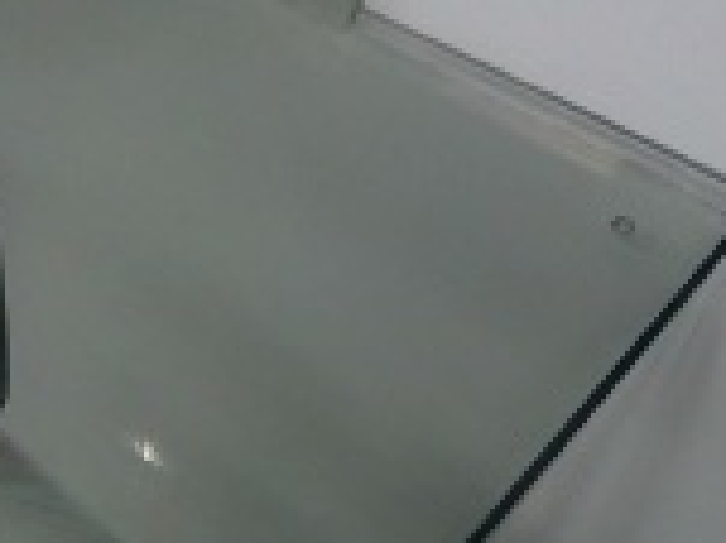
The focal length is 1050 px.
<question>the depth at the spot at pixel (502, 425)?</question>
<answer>15 cm</answer>
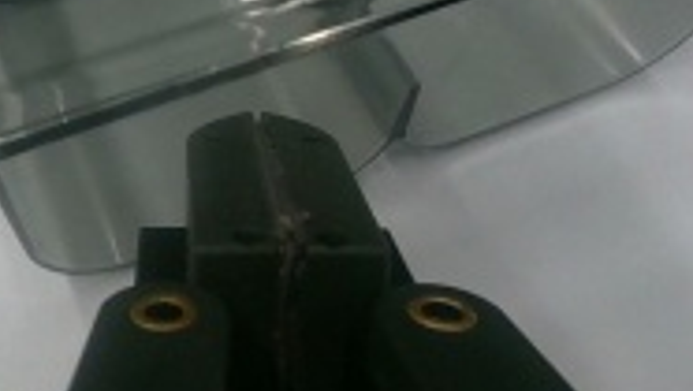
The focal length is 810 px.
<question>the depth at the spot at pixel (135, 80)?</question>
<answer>9 cm</answer>
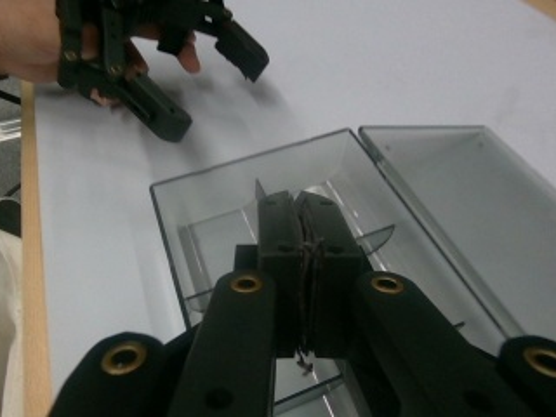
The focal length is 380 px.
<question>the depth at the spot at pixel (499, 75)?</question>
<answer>34 cm</answer>
